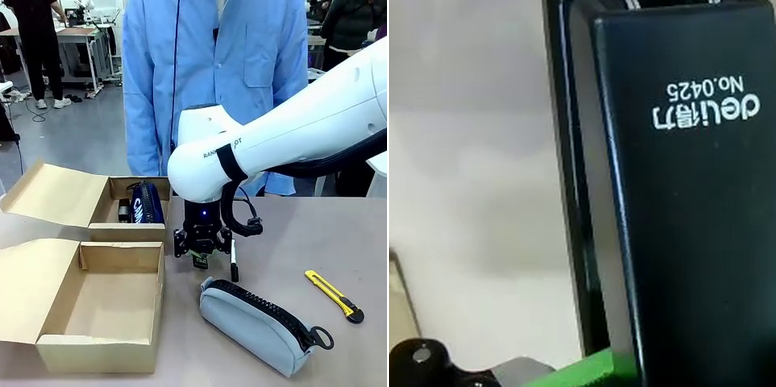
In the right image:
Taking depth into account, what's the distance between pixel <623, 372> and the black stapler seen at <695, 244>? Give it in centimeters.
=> 3.0 centimeters
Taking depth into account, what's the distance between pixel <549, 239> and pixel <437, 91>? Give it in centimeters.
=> 5.4 centimeters
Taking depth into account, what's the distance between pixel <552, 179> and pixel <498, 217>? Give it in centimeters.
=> 2.2 centimeters
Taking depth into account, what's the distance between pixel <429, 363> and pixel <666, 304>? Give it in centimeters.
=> 5.4 centimeters
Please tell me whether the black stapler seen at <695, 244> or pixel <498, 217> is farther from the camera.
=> Pixel <498, 217>
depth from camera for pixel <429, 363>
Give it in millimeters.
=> 114 millimeters
